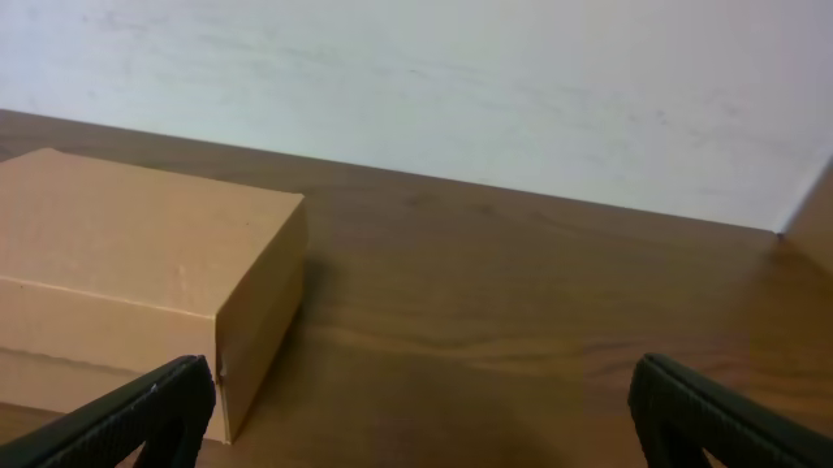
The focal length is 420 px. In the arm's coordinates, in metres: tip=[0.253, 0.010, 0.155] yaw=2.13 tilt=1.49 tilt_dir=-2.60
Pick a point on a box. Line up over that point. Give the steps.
Box: at (151, 255)
Where the gripper would land: below the image
Offset right in the image ~ -0.130 m
Offset up in the image ~ 0.117 m
Image right, in the arm's axes = (cos(yaw), sin(yaw)) = (cos(2.13), sin(2.13)) = (-0.531, 0.848)
Image up, in the arm's axes = (-sin(yaw), cos(yaw)) = (-0.848, -0.531)
Move = offset right * image right + offset up * image up = -0.130 * (-0.531, 0.848) + 0.117 * (-0.848, -0.531) = (-0.030, -0.172) m
New position = tip + move = (0.253, 0.010) + (-0.030, -0.172) = (0.223, -0.162) m
Distance to move = sqrt((-0.030)**2 + (-0.172)**2) = 0.175 m
Lined up before the move (within 0.02 m)? 0.175 >= 0.02, so no
